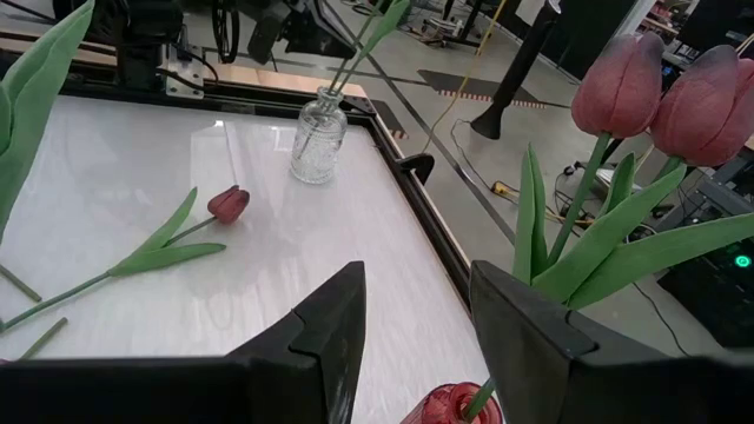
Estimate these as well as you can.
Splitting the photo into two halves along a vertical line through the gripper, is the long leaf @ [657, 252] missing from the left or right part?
Left.
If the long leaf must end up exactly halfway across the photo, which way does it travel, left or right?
Left.
